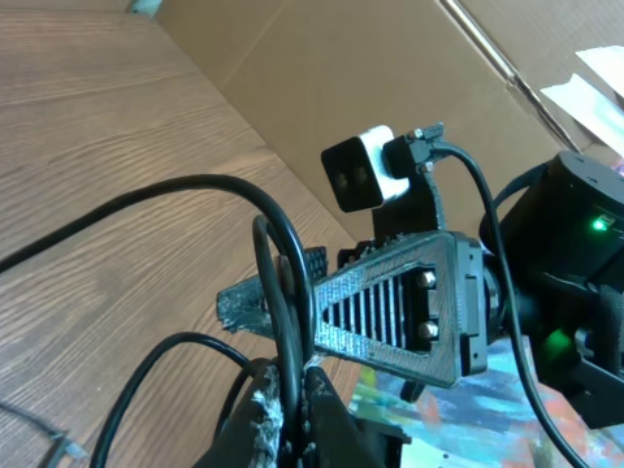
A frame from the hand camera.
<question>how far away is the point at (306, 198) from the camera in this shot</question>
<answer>911 millimetres</answer>
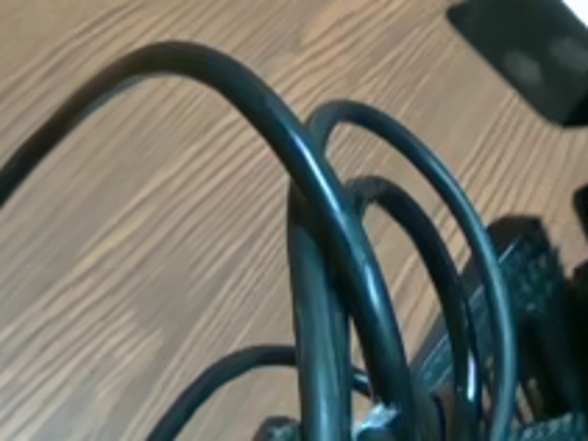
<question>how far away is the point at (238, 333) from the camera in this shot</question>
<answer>540 millimetres</answer>
